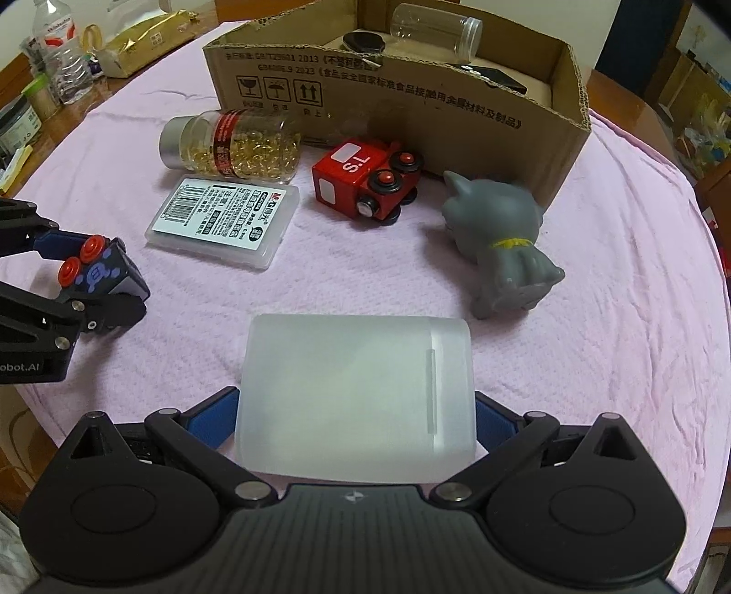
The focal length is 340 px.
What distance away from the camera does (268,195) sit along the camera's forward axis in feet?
0.606

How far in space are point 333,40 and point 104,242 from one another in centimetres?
31.3

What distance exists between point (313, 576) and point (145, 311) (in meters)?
0.170

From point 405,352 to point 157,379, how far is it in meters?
0.125

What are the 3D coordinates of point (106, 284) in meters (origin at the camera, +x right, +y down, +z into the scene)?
(-0.126, -0.015, 0.138)

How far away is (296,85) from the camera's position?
0.574 ft

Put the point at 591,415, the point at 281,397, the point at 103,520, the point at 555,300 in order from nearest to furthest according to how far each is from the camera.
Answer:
1. the point at 103,520
2. the point at 281,397
3. the point at 591,415
4. the point at 555,300

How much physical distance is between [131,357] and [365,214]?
5.87 inches

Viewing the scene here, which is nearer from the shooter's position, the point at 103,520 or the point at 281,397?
the point at 103,520

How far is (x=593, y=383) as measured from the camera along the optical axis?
0.150 m

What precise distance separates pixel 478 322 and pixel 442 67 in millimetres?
132

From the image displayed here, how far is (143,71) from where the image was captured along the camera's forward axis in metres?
0.308

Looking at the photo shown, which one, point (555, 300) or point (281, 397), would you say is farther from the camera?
point (555, 300)

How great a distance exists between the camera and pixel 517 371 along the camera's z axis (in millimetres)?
154

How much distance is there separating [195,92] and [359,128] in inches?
8.11

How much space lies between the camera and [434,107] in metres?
0.154

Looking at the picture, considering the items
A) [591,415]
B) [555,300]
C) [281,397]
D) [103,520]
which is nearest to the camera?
[103,520]

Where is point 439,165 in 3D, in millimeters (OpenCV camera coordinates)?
(51, -90, 188)

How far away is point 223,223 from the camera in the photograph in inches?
6.95

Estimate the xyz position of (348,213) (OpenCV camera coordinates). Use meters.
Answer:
(-0.004, -0.057, 0.188)

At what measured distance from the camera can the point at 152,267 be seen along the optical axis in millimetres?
176

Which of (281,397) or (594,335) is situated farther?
(594,335)

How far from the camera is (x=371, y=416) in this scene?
10.3 centimetres
